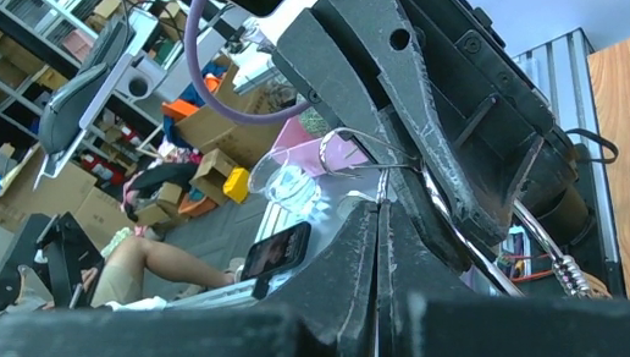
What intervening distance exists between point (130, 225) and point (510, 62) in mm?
3919

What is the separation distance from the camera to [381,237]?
11.2 cm

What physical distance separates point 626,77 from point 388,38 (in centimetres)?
51.0

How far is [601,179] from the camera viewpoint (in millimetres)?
506

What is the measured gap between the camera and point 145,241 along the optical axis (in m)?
2.227

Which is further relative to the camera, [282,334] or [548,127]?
[548,127]

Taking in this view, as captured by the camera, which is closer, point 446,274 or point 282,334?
point 282,334

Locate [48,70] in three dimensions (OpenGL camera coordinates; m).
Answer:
(-2.024, 0.835, -4.231)

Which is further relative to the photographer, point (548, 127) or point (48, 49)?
point (48, 49)

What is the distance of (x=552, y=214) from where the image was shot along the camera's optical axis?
445 millimetres

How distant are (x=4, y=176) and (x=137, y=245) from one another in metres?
1.910

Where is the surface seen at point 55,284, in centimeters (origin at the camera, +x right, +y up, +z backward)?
(-43.1, -17.6, -94.7)

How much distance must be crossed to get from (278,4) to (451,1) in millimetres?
76

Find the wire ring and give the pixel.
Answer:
(355, 149)

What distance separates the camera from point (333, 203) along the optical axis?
2.735 ft

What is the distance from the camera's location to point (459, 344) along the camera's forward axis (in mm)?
32

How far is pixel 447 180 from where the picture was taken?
0.142m

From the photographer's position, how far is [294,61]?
0.206 meters
